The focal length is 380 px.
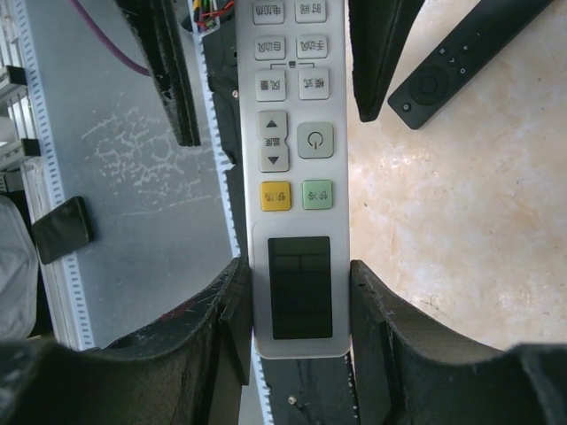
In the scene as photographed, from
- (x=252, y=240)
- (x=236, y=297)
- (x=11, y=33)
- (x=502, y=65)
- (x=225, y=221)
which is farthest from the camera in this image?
(x=11, y=33)

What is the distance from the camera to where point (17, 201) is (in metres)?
0.93

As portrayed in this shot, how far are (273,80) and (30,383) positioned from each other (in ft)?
0.35

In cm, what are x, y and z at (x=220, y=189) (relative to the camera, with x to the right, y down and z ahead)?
(-7.4, -2.7, 46.3)

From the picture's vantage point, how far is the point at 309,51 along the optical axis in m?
0.12

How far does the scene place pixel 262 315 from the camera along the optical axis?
0.14 meters

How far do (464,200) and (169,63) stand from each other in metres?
0.28

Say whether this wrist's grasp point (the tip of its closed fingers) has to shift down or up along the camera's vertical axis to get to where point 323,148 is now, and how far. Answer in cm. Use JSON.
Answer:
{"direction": "up", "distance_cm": 4.2}

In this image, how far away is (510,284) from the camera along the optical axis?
0.991 feet

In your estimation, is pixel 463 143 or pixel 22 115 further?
pixel 22 115

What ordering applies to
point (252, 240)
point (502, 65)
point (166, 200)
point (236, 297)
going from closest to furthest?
point (236, 297) → point (252, 240) → point (502, 65) → point (166, 200)

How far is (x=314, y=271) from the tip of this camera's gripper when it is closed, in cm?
1.8

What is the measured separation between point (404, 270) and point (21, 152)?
654 millimetres

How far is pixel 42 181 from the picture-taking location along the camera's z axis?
69.4 centimetres

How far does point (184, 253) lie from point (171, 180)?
97 millimetres

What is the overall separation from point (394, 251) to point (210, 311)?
0.953 ft

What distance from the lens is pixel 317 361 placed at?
41.4 cm

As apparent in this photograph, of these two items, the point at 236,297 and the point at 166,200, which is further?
the point at 166,200

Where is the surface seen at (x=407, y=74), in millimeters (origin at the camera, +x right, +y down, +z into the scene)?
(110, -121, 329)

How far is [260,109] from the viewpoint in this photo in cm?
12.5

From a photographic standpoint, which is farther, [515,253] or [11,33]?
[11,33]

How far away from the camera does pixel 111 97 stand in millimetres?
559

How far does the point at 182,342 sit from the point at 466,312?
317 mm

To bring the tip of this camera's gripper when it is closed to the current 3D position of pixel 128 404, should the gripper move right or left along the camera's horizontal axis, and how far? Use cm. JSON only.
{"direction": "left", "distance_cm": 2.6}

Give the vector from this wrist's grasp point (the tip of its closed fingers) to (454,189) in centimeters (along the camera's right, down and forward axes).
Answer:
(14.0, -4.1, 17.0)

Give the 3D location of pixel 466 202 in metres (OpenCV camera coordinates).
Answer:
(0.156, -0.009, 0.315)

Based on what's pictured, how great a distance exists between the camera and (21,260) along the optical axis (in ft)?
2.88
